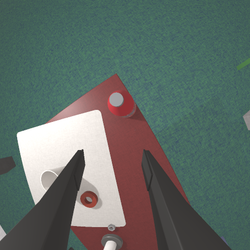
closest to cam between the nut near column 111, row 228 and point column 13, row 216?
nut near column 111, row 228

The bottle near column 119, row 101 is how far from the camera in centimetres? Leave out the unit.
31

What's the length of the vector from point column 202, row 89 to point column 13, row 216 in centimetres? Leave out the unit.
325

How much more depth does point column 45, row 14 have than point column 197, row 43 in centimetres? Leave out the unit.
25

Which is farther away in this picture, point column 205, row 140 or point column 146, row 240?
point column 205, row 140

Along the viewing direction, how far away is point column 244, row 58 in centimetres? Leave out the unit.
120

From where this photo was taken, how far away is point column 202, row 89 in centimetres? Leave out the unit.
129

